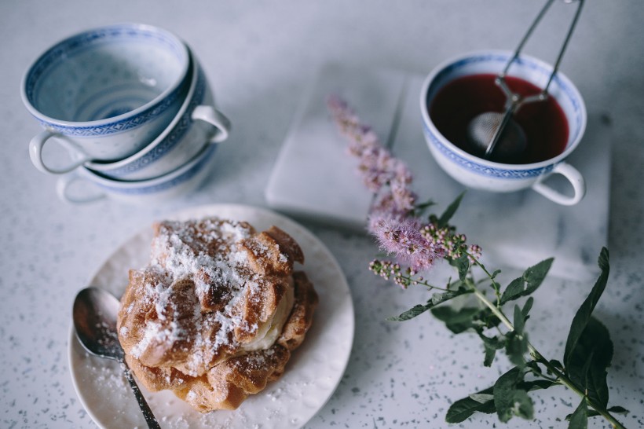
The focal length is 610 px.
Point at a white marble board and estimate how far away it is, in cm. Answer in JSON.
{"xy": [480, 212], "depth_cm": 35.7}
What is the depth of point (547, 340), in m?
0.33
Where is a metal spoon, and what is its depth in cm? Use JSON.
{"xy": [104, 336], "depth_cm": 32.5}
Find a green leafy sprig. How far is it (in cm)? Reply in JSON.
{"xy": [492, 313], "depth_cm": 31.5}
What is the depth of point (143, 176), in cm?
34.8
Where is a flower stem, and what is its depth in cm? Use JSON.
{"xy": [547, 363], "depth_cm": 28.3}
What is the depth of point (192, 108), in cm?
33.6
